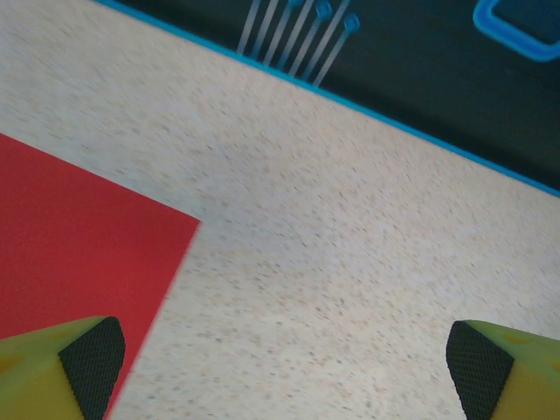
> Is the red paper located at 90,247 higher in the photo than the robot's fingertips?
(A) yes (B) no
A
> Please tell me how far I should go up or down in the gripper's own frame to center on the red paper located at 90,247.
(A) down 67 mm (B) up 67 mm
A
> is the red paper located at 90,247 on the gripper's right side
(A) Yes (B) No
B
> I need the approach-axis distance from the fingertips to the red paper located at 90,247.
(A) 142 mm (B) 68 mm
A
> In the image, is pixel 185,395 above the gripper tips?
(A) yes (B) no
B
